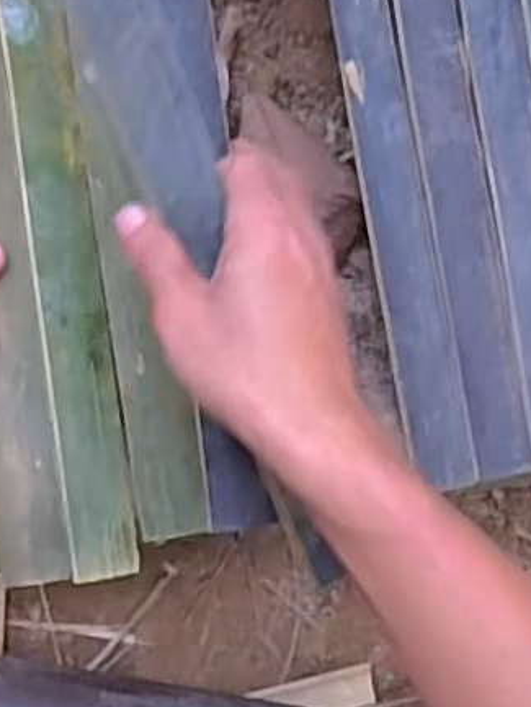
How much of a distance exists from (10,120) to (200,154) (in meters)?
0.11

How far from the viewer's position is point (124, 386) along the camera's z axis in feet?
1.58

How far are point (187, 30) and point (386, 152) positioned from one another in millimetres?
113

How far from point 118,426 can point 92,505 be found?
0.130 ft

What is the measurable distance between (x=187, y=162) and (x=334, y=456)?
15.0 cm

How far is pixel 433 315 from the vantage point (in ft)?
1.58

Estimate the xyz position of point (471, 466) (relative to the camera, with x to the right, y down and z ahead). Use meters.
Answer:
(0.101, 0.055, 0.478)

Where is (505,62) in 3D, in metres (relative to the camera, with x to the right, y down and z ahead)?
(0.120, -0.145, 0.495)

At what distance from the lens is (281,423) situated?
1.189 ft

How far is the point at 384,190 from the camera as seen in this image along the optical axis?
0.49m

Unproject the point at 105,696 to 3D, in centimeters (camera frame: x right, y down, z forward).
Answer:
(-7.8, 16.8, 47.8)

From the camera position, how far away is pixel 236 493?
1.554 feet

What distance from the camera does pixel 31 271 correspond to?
0.48 m

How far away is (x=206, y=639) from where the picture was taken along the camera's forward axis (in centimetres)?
56.5

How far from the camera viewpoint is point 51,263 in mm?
478

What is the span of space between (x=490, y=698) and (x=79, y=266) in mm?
278

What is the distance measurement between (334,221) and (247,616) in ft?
0.77

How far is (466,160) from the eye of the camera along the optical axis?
48.9 cm
